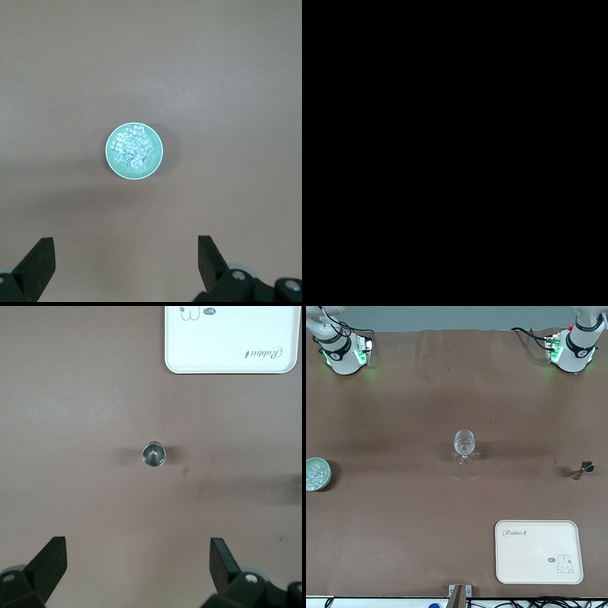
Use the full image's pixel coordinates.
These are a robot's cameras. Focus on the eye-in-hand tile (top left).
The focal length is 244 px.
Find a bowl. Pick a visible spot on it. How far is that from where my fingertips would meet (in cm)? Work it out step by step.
Where the fingertips would meet: at (126, 240), depth ≈ 16.4 cm
Bowl: at (112, 157), depth ≈ 59.0 cm
Forward = object depth − fingertip depth = 59.0 − 16.4 = 42.6 cm
Right of the fingertips ≈ -6.2 cm
Down from the fingertips ≈ -4.6 cm
Straight-line distance = √(forward² + right² + down²) = √(42.6² + (-6.2)² + (-4.6)²) = 43.3 cm
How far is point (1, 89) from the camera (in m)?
0.610
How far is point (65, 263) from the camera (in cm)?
66.4
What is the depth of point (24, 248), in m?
0.661
